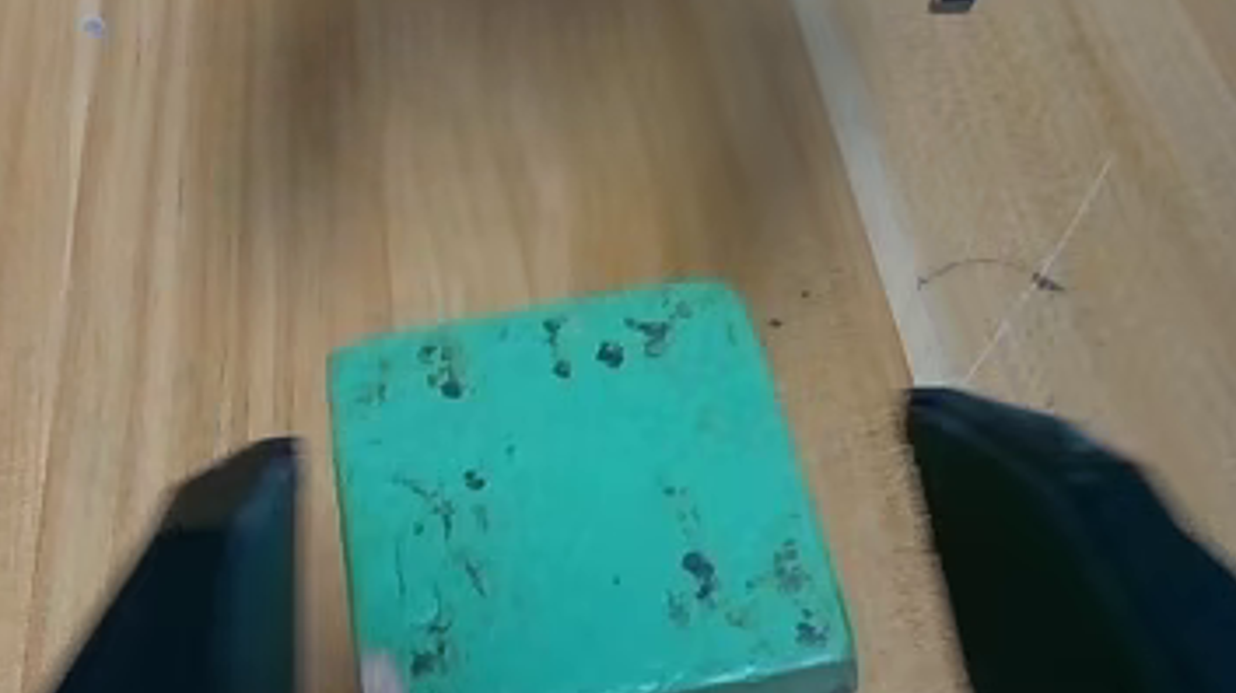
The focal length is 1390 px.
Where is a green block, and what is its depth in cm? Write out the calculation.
Position in the image: (589, 568)
Endpoints: (354, 617), (822, 532)
Size in pixels = √((822 − 354)² + (617 − 532)²) = 476 px
Physical size ≈ 4.1 cm
Distance = focal length × physical size / size in pixels = 1390 × 4.1 / 476 = 12.0 cm
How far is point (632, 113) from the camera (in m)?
0.254
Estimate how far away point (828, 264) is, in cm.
23.0
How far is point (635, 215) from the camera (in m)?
0.241
